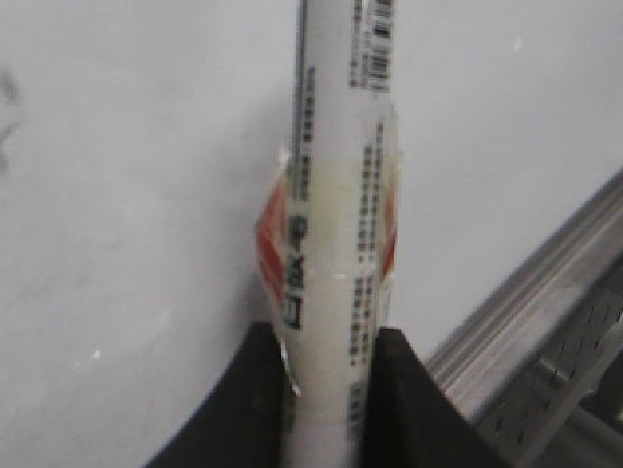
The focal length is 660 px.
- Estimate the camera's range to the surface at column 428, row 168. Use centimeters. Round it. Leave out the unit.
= 17
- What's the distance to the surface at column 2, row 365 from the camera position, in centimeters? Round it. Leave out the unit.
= 13
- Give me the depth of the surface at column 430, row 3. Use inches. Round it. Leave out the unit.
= 7
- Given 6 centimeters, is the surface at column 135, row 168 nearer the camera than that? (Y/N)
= N
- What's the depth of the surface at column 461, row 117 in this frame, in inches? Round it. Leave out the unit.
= 7
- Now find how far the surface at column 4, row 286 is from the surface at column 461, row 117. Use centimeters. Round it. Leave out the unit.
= 12
